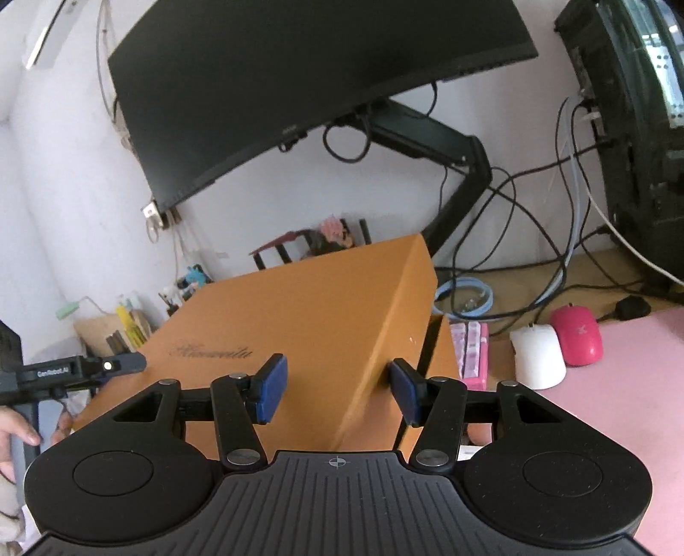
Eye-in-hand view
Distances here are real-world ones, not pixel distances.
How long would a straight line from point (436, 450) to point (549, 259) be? 59 cm
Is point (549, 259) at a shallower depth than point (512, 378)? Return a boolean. false
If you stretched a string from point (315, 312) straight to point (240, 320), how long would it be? 6 cm
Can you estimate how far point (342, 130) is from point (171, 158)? 31 cm
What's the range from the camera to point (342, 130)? 56 cm
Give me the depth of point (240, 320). 21 cm
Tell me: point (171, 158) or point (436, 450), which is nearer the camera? point (436, 450)
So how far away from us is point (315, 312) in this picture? 18 cm
